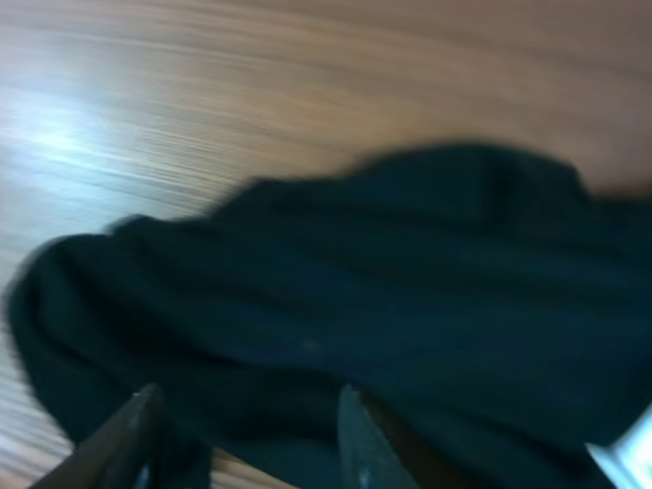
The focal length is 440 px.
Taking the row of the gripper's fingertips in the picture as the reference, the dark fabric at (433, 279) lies above it.
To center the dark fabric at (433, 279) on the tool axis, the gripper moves 108 mm to the right and 65 mm down.
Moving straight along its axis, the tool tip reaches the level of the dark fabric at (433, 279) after 173 mm.
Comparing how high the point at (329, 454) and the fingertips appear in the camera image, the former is lower.
